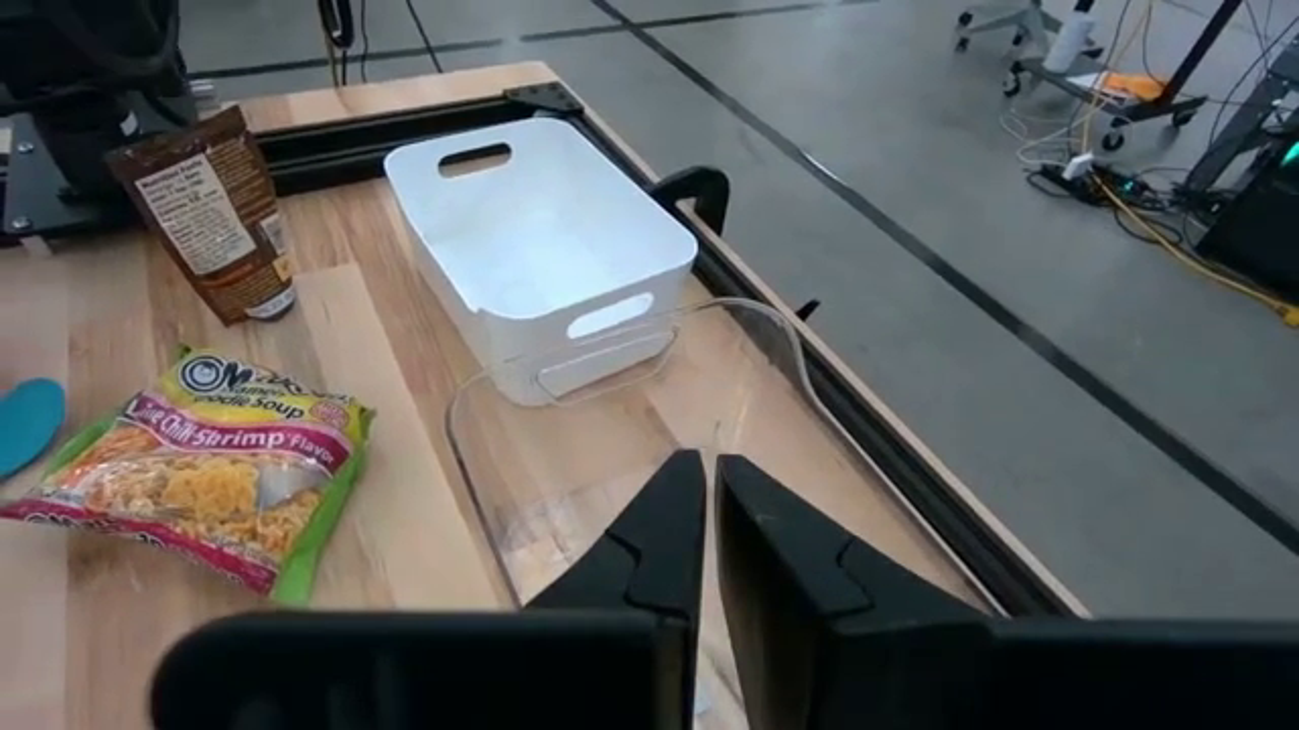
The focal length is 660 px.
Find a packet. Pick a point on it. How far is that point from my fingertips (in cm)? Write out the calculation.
Where the fingertips would meet: pixel (712, 480), depth ~ 10.9 cm
Packet: pixel (214, 469), depth ~ 30.5 cm
Forward = object depth - fingertip depth = 30.5 - 10.9 = 19.6 cm
Right of the fingertips ~ -21.3 cm
Down from the fingertips ~ 2.9 cm
Straight-line distance = sqrt(forward**2 + right**2 + down**2) = sqrt(19.6**2 + (-21.3)**2 + 2.9**2) = 29.1 cm
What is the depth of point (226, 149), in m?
0.385
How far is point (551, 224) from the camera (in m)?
0.524
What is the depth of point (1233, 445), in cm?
165.1
